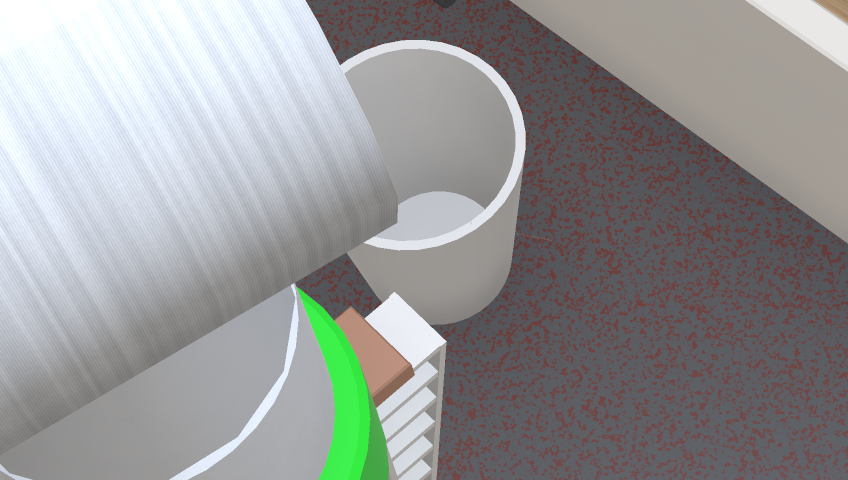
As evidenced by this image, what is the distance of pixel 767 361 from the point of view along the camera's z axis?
94.6cm

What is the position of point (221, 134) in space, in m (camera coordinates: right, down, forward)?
(-0.032, -0.016, 0.461)

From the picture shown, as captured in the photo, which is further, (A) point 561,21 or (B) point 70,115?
(A) point 561,21

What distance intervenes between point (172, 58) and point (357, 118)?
3.2 centimetres

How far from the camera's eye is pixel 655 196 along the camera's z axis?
971mm

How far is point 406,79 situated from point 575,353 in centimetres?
10.8

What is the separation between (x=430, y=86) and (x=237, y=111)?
0.46m

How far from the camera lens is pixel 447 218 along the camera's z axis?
3.185ft

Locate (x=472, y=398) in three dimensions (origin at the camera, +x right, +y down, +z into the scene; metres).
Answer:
(0.016, 0.051, 0.951)

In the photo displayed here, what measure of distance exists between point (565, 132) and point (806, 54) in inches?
5.88

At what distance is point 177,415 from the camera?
52.5cm

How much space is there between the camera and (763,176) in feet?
3.12

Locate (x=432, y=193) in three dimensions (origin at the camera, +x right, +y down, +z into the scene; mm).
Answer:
(3, -15, 975)

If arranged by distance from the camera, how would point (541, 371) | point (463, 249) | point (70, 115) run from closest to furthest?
point (70, 115), point (463, 249), point (541, 371)

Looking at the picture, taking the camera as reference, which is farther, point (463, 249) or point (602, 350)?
point (602, 350)

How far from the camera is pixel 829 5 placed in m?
0.98

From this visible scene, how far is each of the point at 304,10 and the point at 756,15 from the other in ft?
1.34

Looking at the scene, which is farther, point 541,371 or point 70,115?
point 541,371

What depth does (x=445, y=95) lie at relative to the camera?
36.26 inches

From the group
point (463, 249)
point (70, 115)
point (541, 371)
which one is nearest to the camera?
point (70, 115)

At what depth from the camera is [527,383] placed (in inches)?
37.43

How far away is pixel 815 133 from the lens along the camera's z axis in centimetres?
89.1

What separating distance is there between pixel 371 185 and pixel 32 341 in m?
0.06
